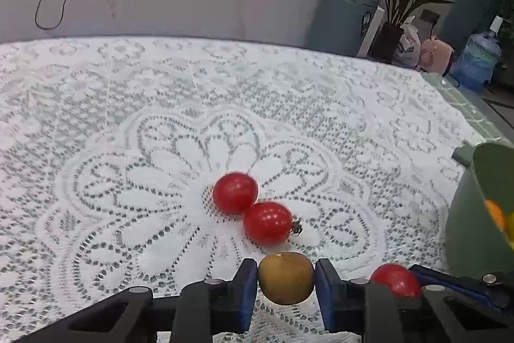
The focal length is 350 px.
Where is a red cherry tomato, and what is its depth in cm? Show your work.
Pixel: (235, 190)
Opposite edges: (213, 191), (257, 194)
Apparent span = √((257 - 213)² + (194 - 191)²) = 44 px
True span ≈ 3.1 cm
Distance from the camera = focal length × true span / apparent span = 350 × 3.1 / 44 = 24.7 cm
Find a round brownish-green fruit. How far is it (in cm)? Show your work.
Pixel: (284, 274)
Opposite edges: (284, 252), (287, 305)
Apparent span = √((287 - 284)² + (305 - 252)²) = 53 px
True span ≈ 2.3 cm
Distance from the camera = focal length × true span / apparent span = 350 × 2.3 / 53 = 15.2 cm
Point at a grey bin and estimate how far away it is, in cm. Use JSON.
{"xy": [346, 11], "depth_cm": 133.1}
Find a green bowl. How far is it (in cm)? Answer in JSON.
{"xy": [500, 174], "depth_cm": 30.1}
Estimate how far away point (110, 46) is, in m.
0.369
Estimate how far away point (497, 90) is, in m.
2.449
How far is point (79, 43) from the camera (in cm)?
35.9
